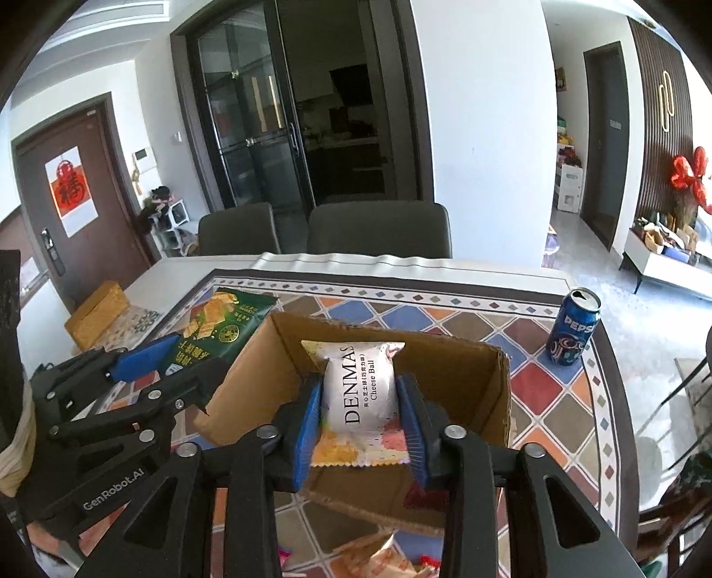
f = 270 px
Question: Compute the depth of the spot at (220, 283) in camera coordinates. Use cm. Use a full sentence.
Answer: The spot at (220, 283) lies at roughly 66.2 centimeters from the camera.

Question: Based on this photo, what's the distance between the spot at (462, 235) and the spot at (190, 352) (cm)? Use a full sentence.
Answer: The spot at (462, 235) and the spot at (190, 352) sit about 134.5 centimeters from each other.

Question: What distance separates the spot at (362, 100) from the spot at (220, 283) (cm)? Use a full sentence.
Answer: Between the spot at (362, 100) and the spot at (220, 283), the distance is 315.7 centimeters.

Question: How much distance separates the camera from the spot at (362, 100) (cm)? Use a full sentence.
Answer: Seen from the camera, the spot at (362, 100) lies at a depth of 263.7 centimeters.

Question: Depth difference? the spot at (481, 198) vs. the spot at (190, 352). Use cm. Use a full sentence.
Answer: Compared with the spot at (190, 352), the spot at (481, 198) is farther from the lens by 98.1 centimeters.

